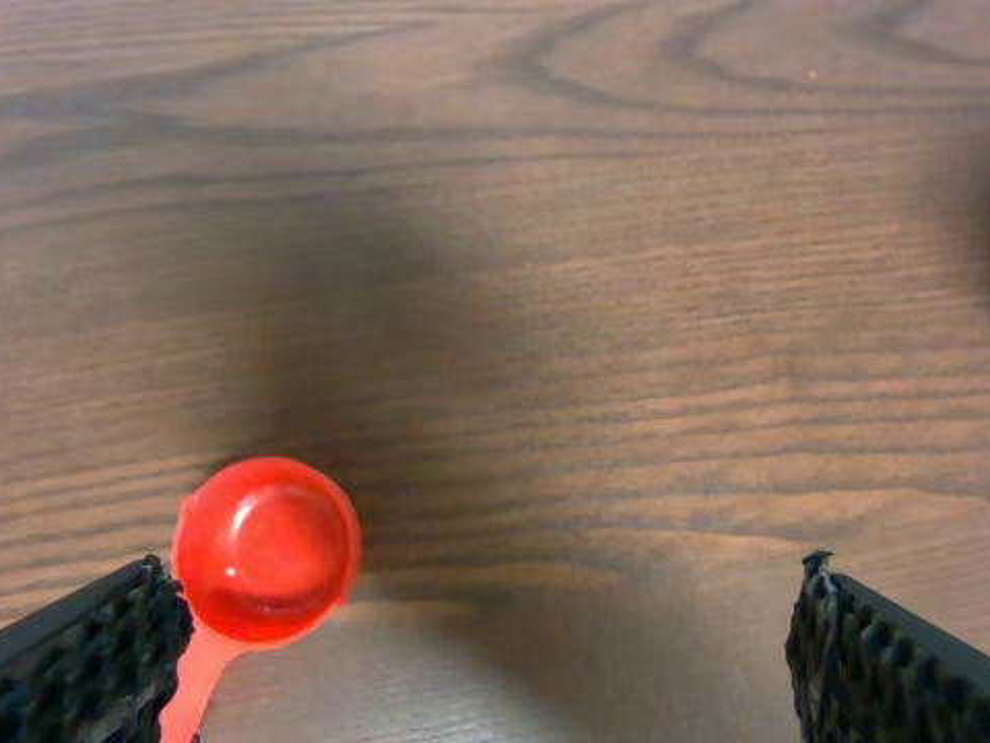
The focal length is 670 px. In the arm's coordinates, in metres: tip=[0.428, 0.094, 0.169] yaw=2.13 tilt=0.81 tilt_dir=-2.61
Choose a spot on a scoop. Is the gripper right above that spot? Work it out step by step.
Scoop: pixel (267, 539)
Going straight down, the gripper lands at: (475, 614)
Offset right in the image ≈ -0.082 m
Offset up in the image ≈ 0.027 m
Image right, in the arm's axes = (cos(yaw), sin(yaw)) = (cos(2.13), sin(2.13)) = (-0.531, 0.848)
Image up, in the arm's axes = (-sin(yaw), cos(yaw)) = (-0.848, -0.531)
Move = offset right × image right + offset up × image up = -0.082 × (-0.531, 0.848) + 0.027 × (-0.848, -0.531) = (0.021, -0.084) m
Target = tip + move = (0.428, 0.094) + (0.021, -0.084) = (0.449, 0.010) m
Length of the move = √(0.021² + (-0.084)²) = 0.087 m
Lined up (within 0.02 m)? 0.087 ≥ 0.02, so no
